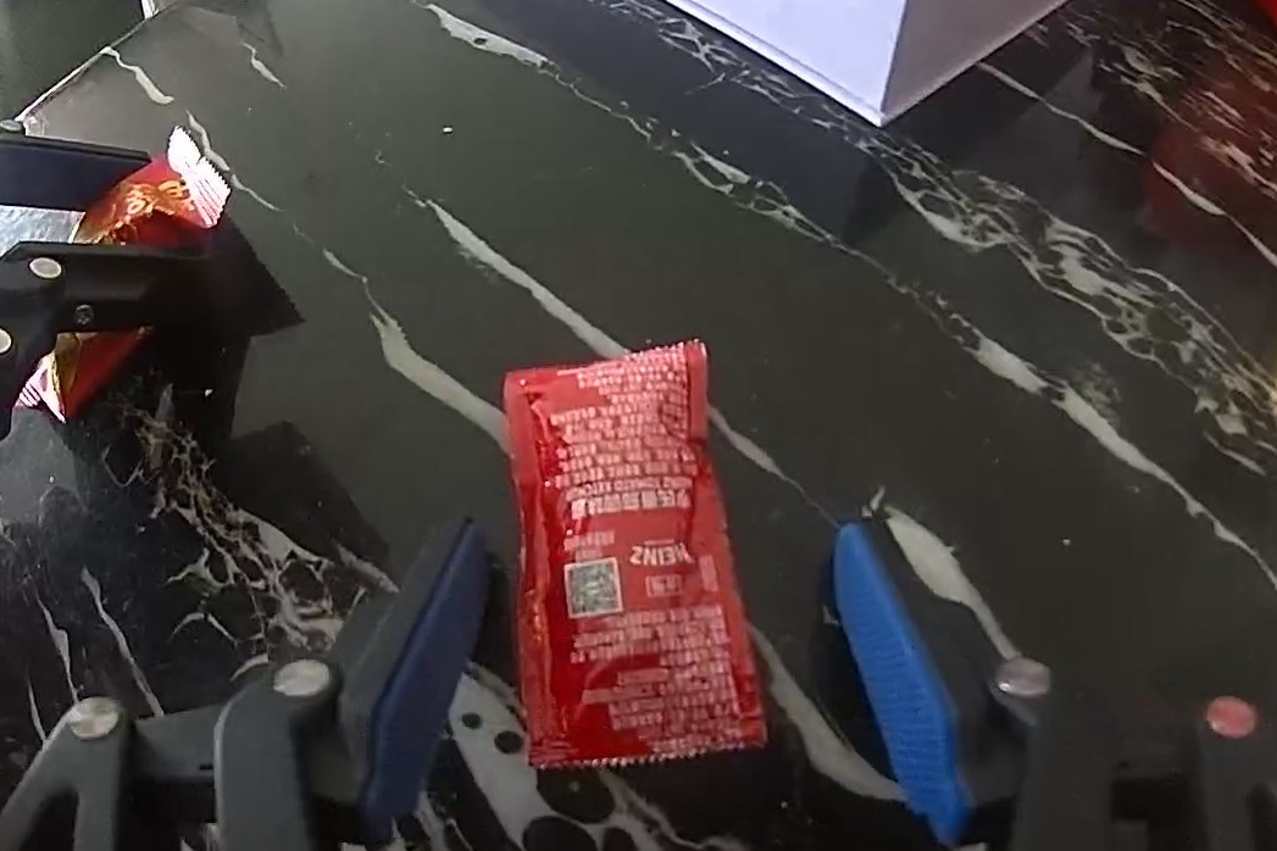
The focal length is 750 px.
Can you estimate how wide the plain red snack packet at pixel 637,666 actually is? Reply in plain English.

Around 35 mm across.

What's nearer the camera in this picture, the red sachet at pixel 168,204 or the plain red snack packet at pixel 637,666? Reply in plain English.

Pretty sure it's the plain red snack packet.

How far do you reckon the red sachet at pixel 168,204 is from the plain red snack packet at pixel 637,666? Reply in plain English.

Roughly 143 mm.

